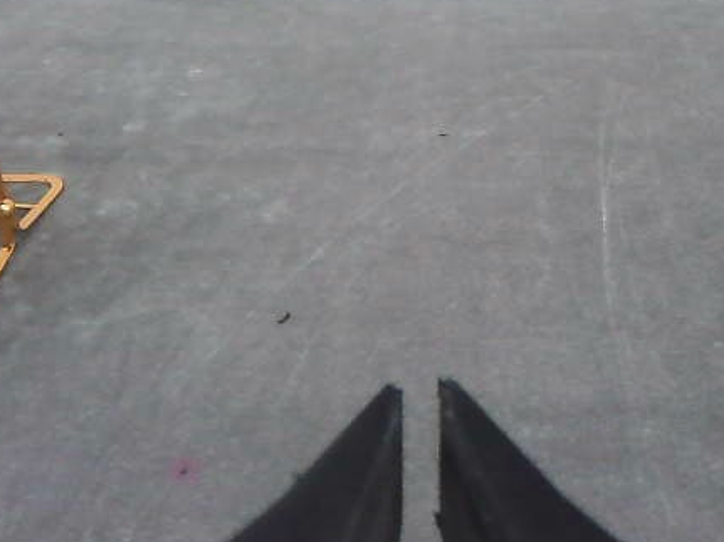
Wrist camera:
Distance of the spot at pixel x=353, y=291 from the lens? 0.331 m.
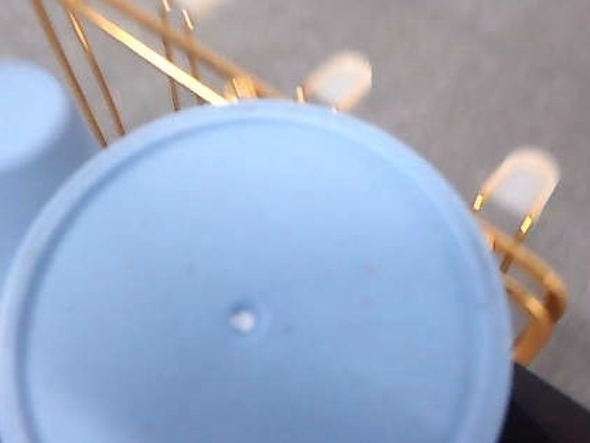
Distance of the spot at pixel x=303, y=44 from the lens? 0.470 m.
